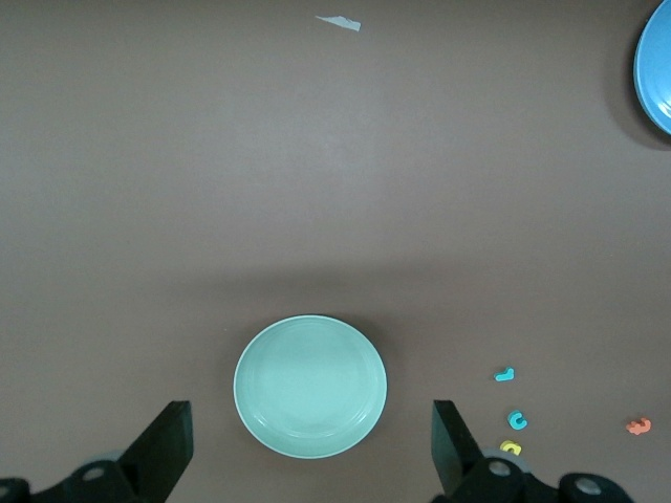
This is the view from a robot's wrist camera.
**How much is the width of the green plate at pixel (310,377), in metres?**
0.198

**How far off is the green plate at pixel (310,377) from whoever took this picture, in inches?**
21.5

